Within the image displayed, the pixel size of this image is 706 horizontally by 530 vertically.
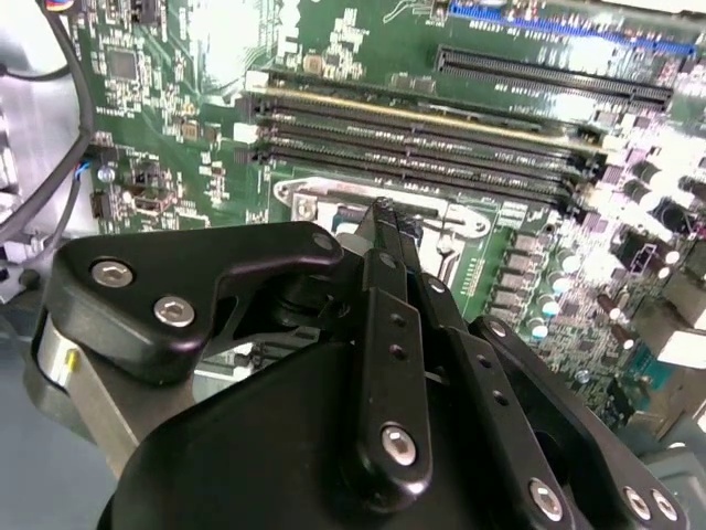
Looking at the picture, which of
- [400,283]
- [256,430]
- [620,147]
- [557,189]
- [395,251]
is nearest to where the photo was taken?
[256,430]

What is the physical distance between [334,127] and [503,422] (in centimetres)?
14.5

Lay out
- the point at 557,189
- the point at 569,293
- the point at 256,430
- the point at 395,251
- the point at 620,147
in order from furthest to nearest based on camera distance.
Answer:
1. the point at 569,293
2. the point at 557,189
3. the point at 620,147
4. the point at 395,251
5. the point at 256,430

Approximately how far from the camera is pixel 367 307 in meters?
0.092

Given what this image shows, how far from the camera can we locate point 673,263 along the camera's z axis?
0.670 ft

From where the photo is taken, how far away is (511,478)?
0.065 meters

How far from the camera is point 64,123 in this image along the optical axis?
0.704 ft

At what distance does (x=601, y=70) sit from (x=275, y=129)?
5.26 inches

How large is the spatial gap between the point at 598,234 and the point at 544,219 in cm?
2.7

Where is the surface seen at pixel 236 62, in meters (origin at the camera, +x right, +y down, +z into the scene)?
(-0.048, -0.083, 0.181)

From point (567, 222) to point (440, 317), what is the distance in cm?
12.5

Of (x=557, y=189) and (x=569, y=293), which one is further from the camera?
(x=569, y=293)

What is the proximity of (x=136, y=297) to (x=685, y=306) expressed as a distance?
22.5cm

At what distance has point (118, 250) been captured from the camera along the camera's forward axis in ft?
0.253

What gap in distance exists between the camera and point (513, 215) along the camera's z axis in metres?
0.202

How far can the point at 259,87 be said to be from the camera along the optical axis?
16.9 cm

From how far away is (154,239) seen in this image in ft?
0.277

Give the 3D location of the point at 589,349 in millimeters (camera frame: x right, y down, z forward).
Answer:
(128, 47, 234)

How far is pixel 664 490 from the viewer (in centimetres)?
8.3

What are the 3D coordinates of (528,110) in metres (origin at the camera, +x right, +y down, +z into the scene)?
(0.073, -0.063, 0.179)

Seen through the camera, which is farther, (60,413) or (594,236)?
(594,236)

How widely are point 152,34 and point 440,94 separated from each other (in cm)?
12.2

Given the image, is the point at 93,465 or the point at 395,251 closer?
the point at 395,251
